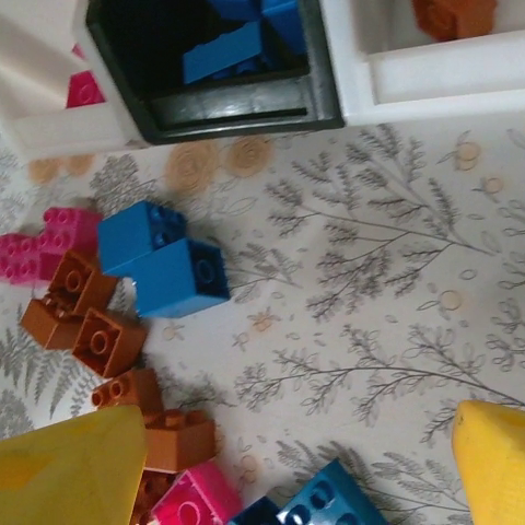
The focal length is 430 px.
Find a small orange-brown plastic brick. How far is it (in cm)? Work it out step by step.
Position in the image: (179, 438)
Edge pixels: (179, 410), (180, 470)
Apparent size = sqrt((180 - 179)^2 + (470 - 410)^2) = 60 px
True size ≈ 2.9 cm
Depth = focal length * true size / apparent size = 430 * 2.9 / 60 = 20.8 cm
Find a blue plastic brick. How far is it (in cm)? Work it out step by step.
Position in the image: (146, 226)
Edge pixels: (100, 259), (169, 210)
Apparent size = sqrt((169 - 100)^2 + (259 - 210)^2) = 85 px
True size ≈ 4.9 cm
Depth = focal length * true size / apparent size = 430 * 4.9 / 85 = 24.8 cm
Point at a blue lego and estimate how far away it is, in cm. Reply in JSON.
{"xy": [289, 15], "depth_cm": 20.9}
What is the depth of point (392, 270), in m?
0.20
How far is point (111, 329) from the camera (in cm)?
24.9
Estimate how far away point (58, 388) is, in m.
0.29
